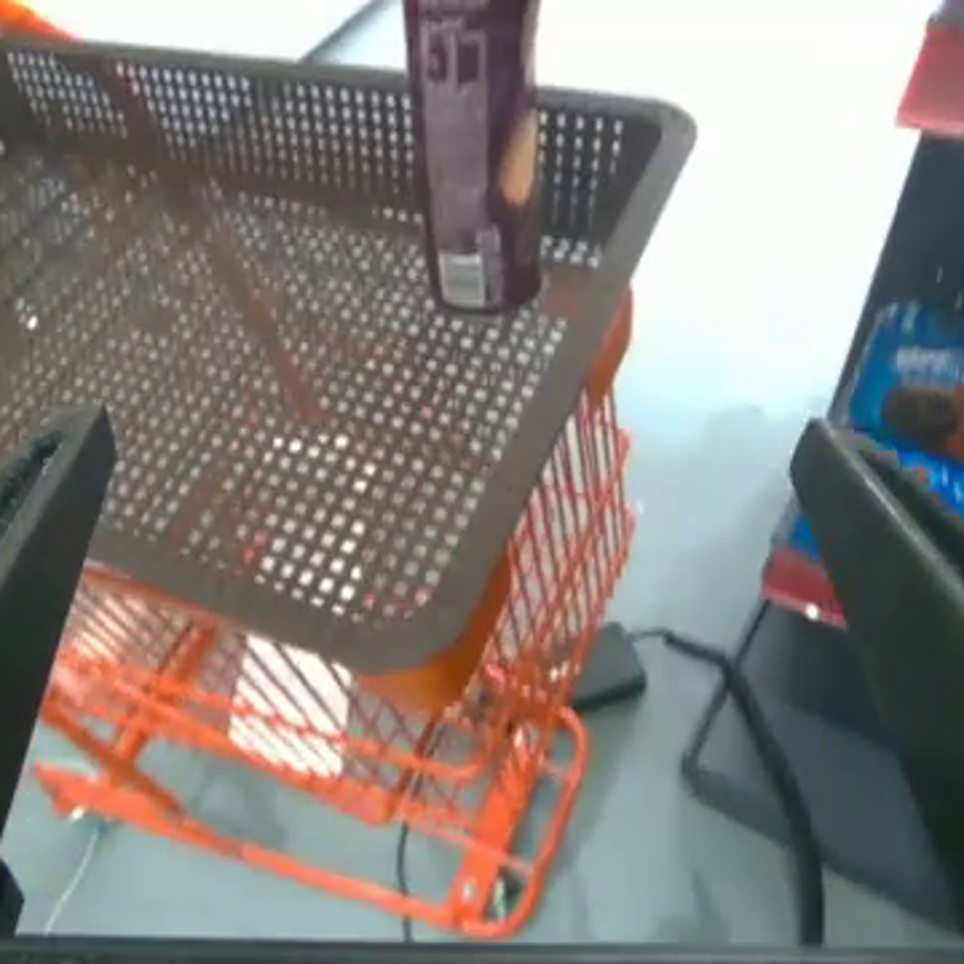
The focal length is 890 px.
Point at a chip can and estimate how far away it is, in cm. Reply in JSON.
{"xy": [469, 162], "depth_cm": 41.3}
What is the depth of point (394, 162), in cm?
54.8
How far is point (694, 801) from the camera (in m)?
1.002
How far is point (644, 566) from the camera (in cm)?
120.1
